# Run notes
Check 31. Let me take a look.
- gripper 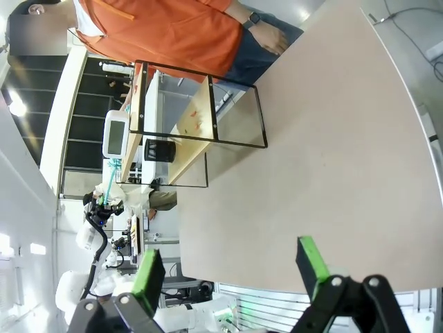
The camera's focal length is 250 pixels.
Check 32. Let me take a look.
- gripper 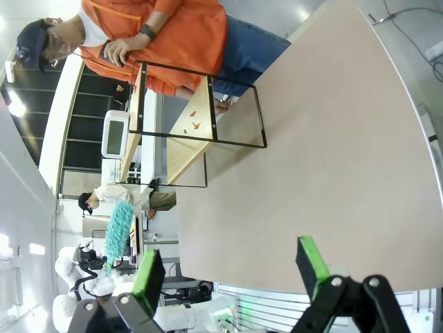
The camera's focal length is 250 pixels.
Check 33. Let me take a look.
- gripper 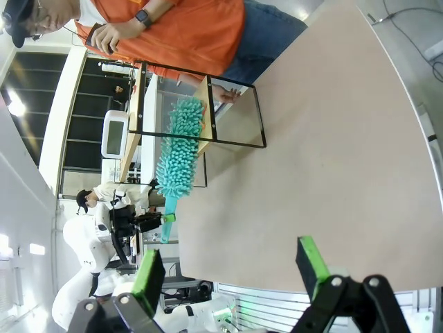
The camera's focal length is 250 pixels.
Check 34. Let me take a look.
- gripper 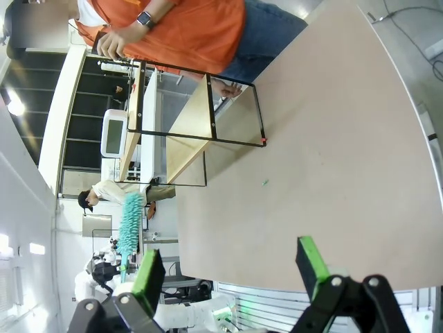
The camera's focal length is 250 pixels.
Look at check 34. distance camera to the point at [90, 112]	602.0 cm
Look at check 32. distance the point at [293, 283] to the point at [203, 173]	61.5 cm
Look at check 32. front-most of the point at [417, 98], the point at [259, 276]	The point at [259, 276]
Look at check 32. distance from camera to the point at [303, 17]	168.1 cm
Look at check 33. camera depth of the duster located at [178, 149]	65.1 cm
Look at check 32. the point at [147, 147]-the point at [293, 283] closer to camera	The point at [293, 283]
